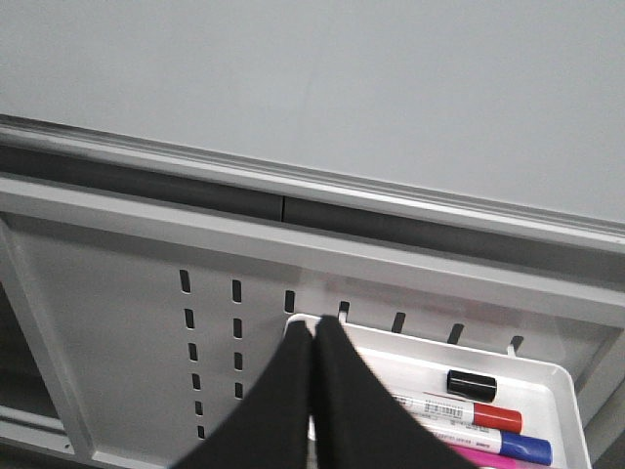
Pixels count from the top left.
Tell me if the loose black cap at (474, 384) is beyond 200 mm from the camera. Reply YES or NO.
YES.
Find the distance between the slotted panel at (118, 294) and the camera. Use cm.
Around 38.1 cm.
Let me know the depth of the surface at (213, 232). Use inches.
Around 12.2 in.
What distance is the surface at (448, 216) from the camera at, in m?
Around 0.272 m.
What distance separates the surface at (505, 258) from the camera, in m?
Around 0.296 m.
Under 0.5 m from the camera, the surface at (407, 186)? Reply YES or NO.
YES.
